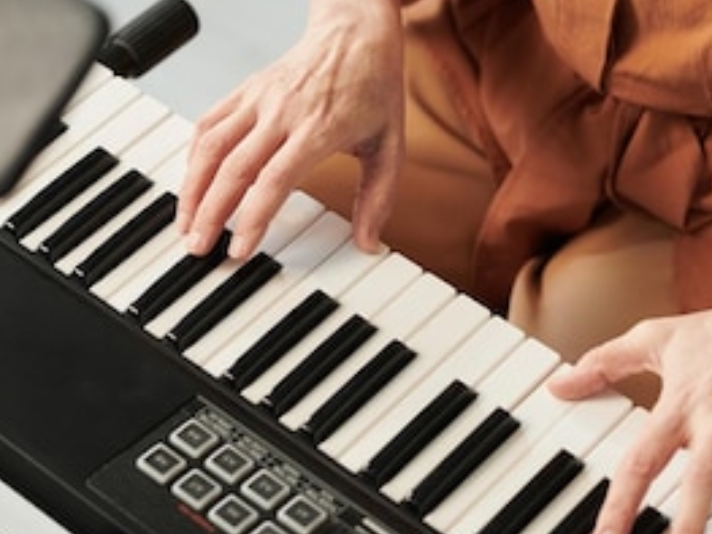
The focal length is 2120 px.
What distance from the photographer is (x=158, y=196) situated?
160 centimetres

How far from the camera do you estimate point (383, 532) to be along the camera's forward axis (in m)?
1.40

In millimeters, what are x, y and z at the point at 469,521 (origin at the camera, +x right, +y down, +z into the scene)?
(76, 169, 1404)

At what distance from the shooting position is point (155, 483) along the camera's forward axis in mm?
1403

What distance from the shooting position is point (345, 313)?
153cm

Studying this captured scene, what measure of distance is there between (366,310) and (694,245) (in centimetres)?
39

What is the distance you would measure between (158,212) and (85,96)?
0.50 feet

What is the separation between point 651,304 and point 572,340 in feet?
0.26

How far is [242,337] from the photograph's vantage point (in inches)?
59.2

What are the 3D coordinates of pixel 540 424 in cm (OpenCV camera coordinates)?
(13, 11, 147)

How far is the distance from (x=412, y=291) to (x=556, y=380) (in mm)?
138

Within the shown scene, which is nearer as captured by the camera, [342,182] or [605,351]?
[605,351]

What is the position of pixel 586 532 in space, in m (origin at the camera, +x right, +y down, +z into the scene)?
(0.15, 0.18, 1.41)

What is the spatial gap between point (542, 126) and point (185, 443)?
57cm

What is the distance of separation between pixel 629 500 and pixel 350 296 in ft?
0.91

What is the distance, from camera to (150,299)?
1.51 m

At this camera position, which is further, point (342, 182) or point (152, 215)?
point (342, 182)

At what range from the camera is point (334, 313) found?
1532mm

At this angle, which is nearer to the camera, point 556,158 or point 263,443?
point 263,443

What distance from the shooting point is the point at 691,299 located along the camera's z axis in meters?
1.78

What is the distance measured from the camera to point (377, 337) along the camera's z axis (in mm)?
1519
